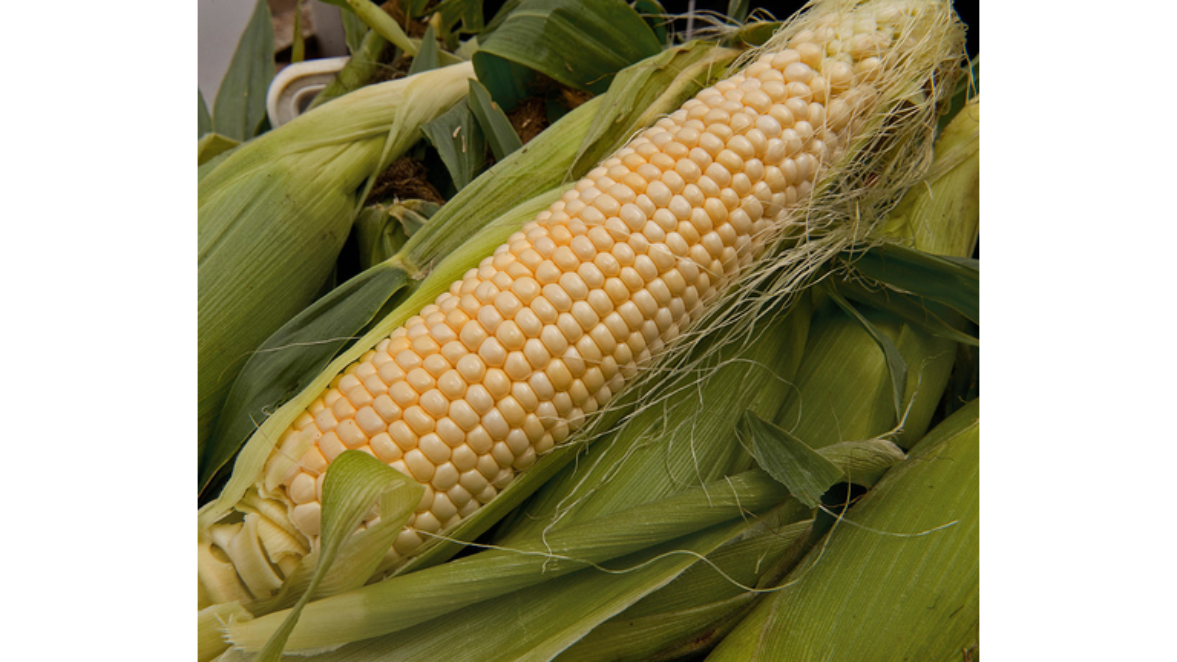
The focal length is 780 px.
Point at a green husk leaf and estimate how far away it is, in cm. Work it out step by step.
Position in the image: (512, 564)
Opposite edges: (236, 642), (783, 491)
Apparent size = sqrt((783 - 236)**2 + (642 - 491)**2) = 567 px
Real size ~ 12.7 cm
Depth = focal length * real size / apparent size = 780 * 12.7 / 567 = 17.5 cm
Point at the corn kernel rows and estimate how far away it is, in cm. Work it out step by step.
Position in the image: (587, 287)
Opposite edges: (302, 530), (886, 34)
Apparent size = sqrt((886 - 302)**2 + (530 - 34)**2) = 766 px
Real size ~ 18.6 cm
Depth = focal length * real size / apparent size = 780 * 18.6 / 766 = 18.9 cm
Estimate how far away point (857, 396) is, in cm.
21.0
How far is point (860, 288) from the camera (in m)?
0.217
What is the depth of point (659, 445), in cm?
20.1
